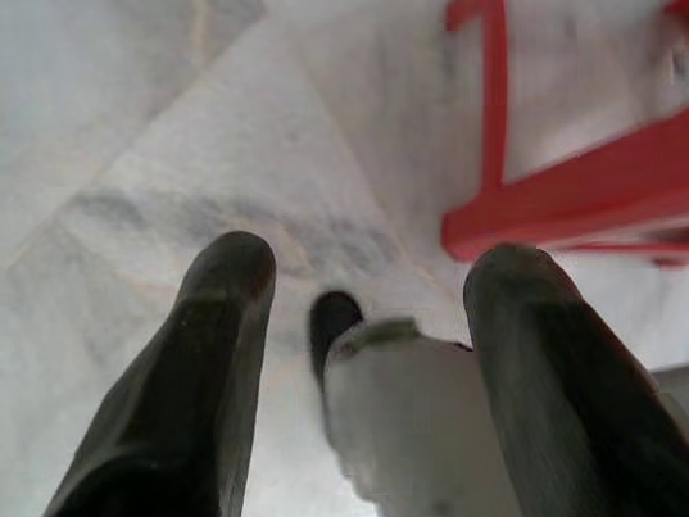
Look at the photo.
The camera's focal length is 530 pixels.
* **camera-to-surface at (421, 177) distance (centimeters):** 64.9
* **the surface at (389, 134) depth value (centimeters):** 64.5
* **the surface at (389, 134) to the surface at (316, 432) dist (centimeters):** 37.6
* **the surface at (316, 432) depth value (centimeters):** 63.5
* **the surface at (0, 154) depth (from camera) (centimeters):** 60.4
